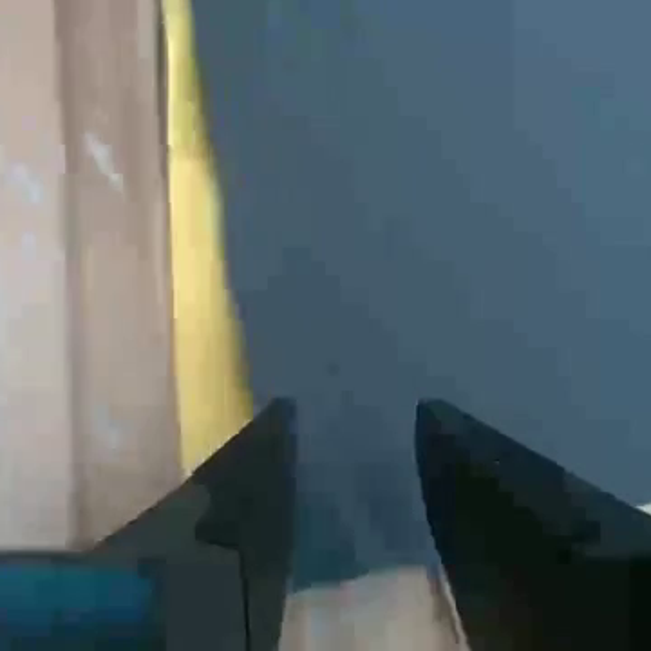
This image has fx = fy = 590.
Are the gripper fingertips closer than 5 centimeters to the dark sheet at [547, 235]? Yes or no? no
